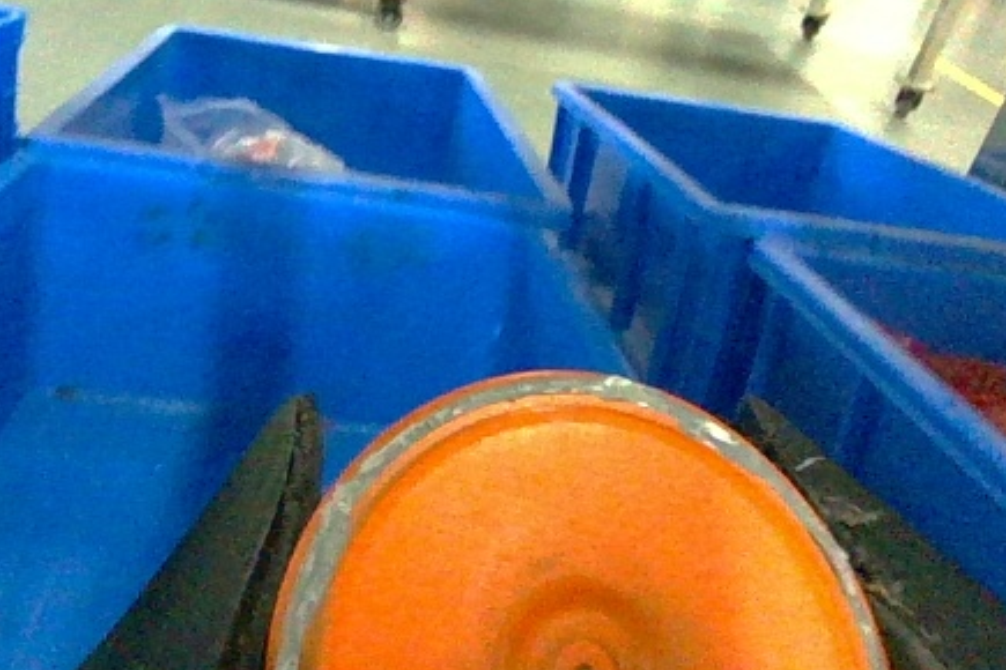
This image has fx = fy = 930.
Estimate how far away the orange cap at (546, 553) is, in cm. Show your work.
True size ≈ 4.0 cm
Opposite edges: (292, 553), (842, 553)
Apparent size = 842 - 292 = 550 px
Distance from the camera = focal length · true size / apparent size = 930 · 4.0 / 550 = 6.8 cm
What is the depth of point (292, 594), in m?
0.07
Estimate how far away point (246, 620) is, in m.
0.06
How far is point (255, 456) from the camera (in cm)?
8.9
